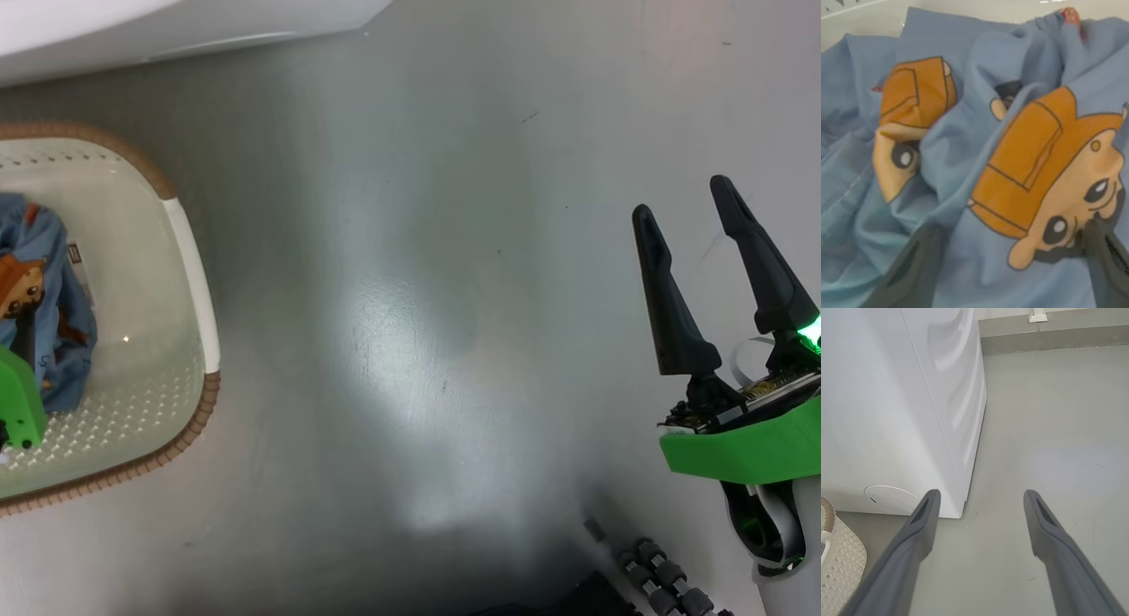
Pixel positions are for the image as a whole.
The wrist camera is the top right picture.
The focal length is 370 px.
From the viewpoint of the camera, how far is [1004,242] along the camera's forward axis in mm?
89

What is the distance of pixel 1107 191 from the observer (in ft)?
0.30

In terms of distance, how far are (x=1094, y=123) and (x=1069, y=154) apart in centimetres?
1.0

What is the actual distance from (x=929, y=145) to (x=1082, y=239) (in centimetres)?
4.7

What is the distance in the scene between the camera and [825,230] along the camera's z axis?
0.11m

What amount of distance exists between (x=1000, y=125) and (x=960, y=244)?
31 mm

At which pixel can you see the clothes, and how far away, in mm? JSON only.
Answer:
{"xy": [966, 205], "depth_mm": 89}

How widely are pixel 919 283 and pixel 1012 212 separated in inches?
1.04

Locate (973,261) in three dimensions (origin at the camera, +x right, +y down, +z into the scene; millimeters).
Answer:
(0, 28, 92)

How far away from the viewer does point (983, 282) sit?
91 millimetres

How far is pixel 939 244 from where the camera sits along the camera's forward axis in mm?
93

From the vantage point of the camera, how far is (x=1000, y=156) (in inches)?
3.39

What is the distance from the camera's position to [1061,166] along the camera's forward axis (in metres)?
0.09

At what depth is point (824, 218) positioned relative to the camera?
0.11m

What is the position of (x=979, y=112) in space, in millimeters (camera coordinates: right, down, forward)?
(1, -10, 95)
